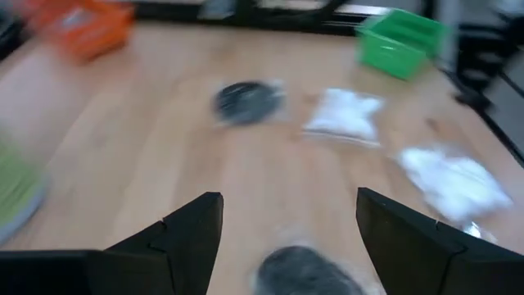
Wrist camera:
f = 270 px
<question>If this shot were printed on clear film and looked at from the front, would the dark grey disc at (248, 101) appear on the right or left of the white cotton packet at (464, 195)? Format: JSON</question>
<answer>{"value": "left"}</answer>
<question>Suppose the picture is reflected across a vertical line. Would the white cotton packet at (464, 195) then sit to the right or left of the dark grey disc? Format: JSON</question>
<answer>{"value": "left"}</answer>
